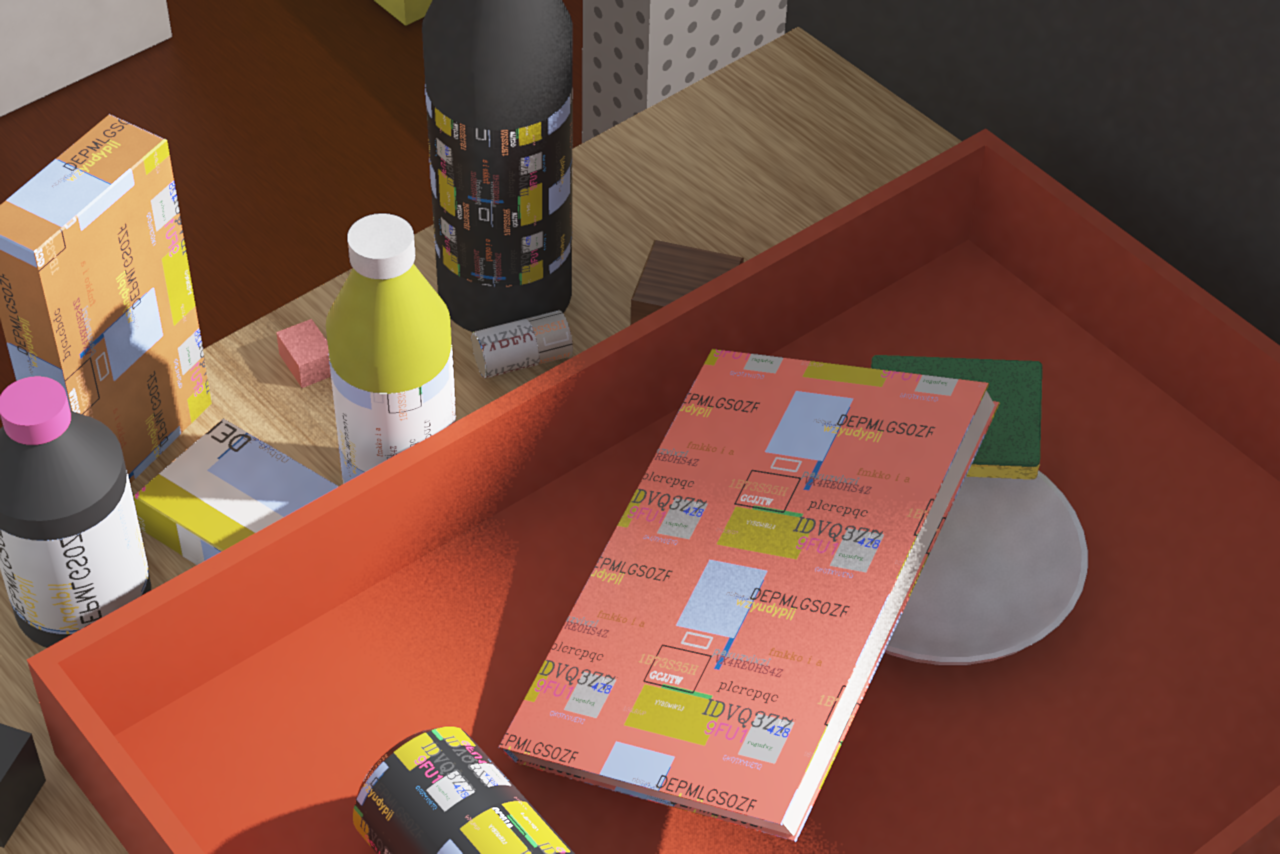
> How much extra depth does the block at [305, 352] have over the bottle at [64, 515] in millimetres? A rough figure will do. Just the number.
188
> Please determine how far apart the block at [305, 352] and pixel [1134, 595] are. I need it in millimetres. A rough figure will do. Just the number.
454
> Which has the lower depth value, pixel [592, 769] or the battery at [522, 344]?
pixel [592, 769]
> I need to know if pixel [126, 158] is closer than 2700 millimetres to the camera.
Yes.
